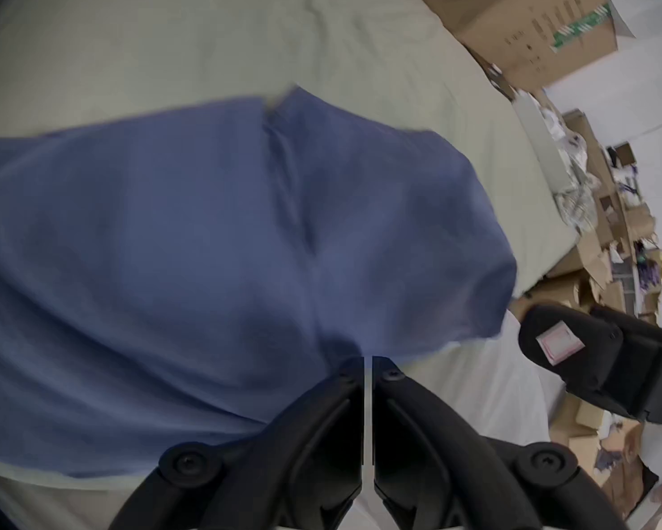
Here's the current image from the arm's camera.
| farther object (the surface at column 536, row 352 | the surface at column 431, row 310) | surface at column 431, row 310 |
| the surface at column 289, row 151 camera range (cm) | 14.4 |
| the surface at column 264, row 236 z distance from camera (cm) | 13.2 |
